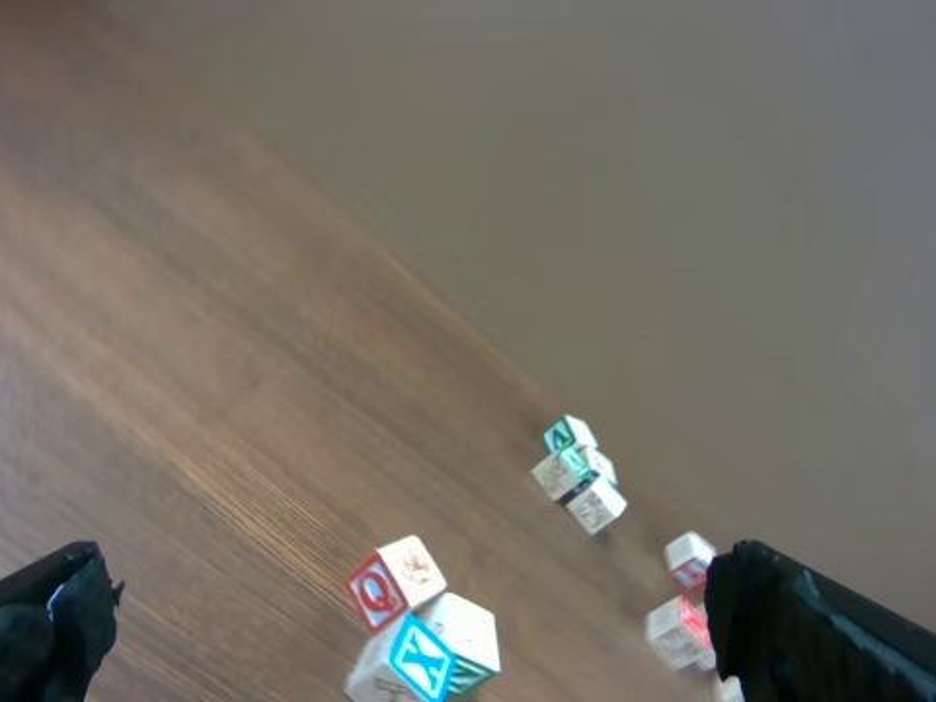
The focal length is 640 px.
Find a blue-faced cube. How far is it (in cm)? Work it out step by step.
Location: (404, 669)
Endpoints: (359, 658), (455, 658)
Apparent size = 455 - 359 = 96 px
True size: about 4.1 cm
Depth = focal length * true size / apparent size = 640 * 4.1 / 96 = 27.3 cm
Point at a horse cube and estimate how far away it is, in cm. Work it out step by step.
Location: (394, 582)
Endpoints: (357, 602), (431, 558)
Apparent size = sqrt((431 - 357)^2 + (602 - 558)^2) = 86 px
True size: about 4.0 cm
Depth = focal length * true size / apparent size = 640 * 4.0 / 86 = 29.8 cm
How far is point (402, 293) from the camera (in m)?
0.59
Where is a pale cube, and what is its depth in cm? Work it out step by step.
Location: (599, 506)
Endpoints: (578, 521), (615, 490)
Apparent size = sqrt((615 - 578)^2 + (521 - 490)^2) = 48 px
True size: about 3.8 cm
Depth = focal length * true size / apparent size = 640 * 3.8 / 48 = 50.7 cm
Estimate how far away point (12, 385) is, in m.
0.26
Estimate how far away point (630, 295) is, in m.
0.59
